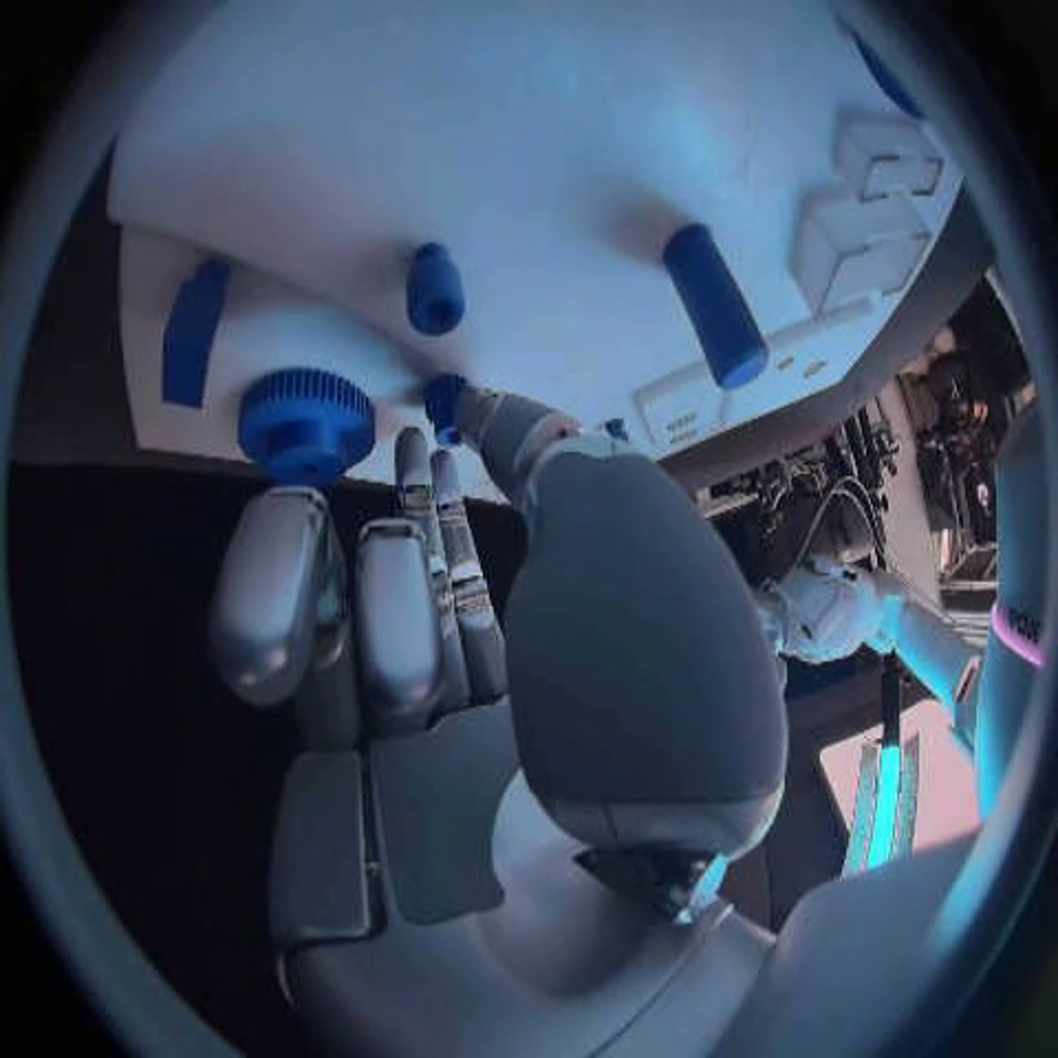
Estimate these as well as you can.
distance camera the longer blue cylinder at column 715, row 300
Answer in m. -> The longer blue cylinder at column 715, row 300 sits about 0.060m away.
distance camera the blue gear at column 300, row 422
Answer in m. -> The blue gear at column 300, row 422 sits about 0.094m away.
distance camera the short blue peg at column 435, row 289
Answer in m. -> The short blue peg at column 435, row 289 sits about 0.054m away.
